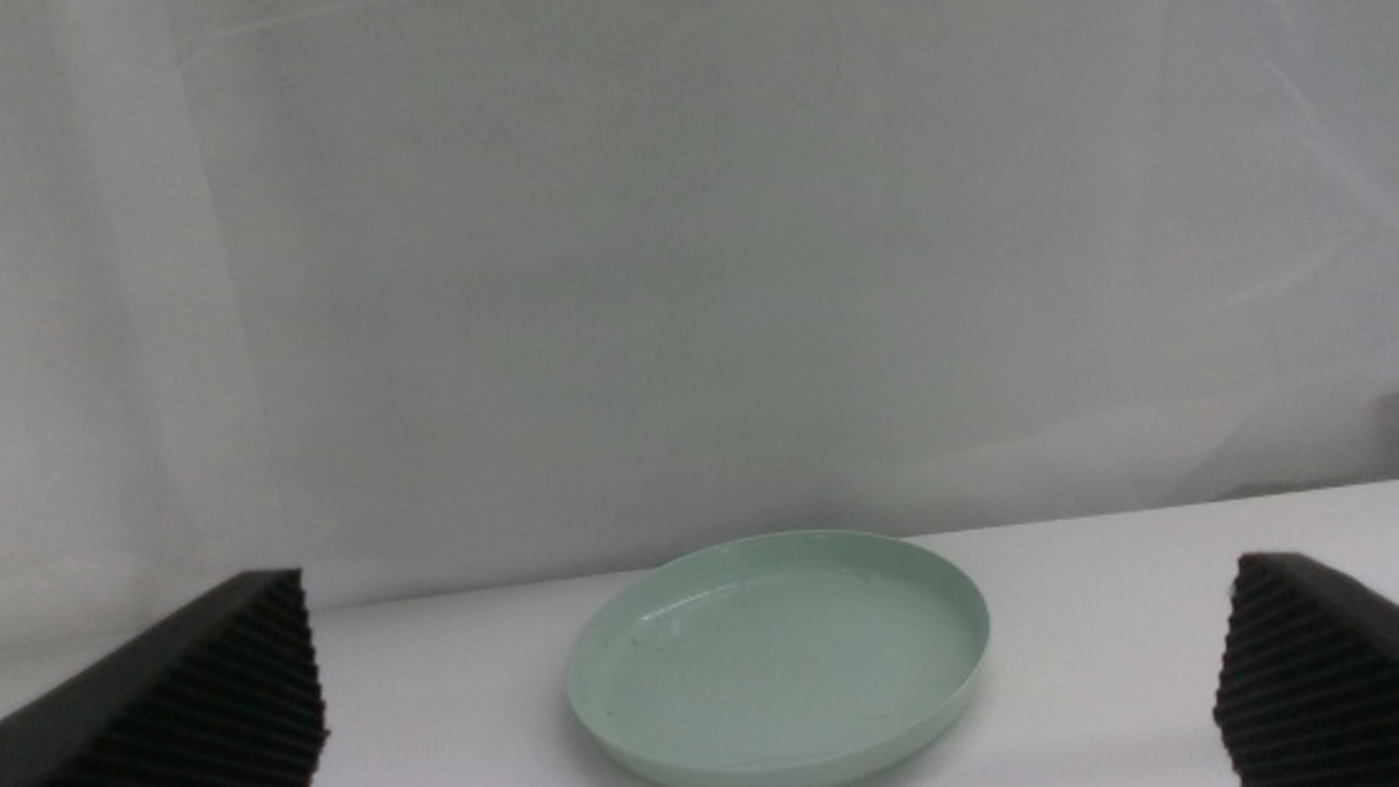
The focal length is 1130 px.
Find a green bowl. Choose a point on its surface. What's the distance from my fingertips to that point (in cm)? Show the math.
Where the fingertips would meet: at (785, 652), depth ≈ 11.9 cm
Green bowl: at (783, 653), depth ≈ 51.4 cm
Ahead = object depth - fingertip depth = 51.4 - 11.9 = 39.5 cm
Right of the fingertips ≈ 2.4 cm
Down from the fingertips ≈ 10.7 cm
Distance = √(ahead² + right² + down²) = √(39.5² + 2.4² + 10.7²) = 41.0 cm
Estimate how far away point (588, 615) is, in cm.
58.0
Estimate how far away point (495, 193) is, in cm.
56.7
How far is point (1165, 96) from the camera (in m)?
0.576
